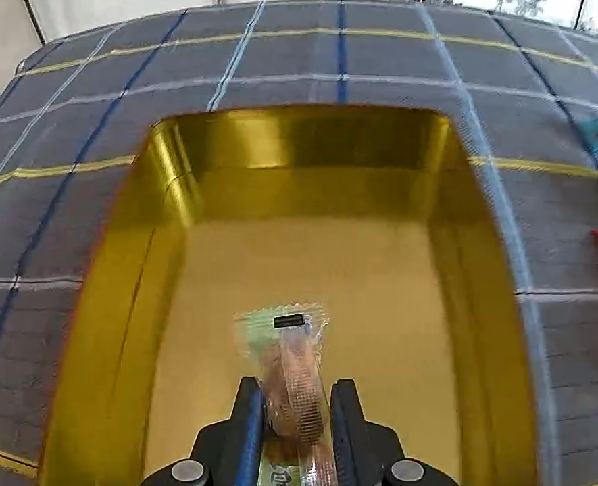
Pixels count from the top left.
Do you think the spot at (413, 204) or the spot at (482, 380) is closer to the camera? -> the spot at (482, 380)
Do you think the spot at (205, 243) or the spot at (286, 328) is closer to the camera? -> the spot at (286, 328)
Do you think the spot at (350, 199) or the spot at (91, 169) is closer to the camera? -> the spot at (350, 199)
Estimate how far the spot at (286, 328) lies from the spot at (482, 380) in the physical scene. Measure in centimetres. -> 10.3 cm
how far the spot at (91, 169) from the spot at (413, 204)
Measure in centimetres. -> 23.4 cm
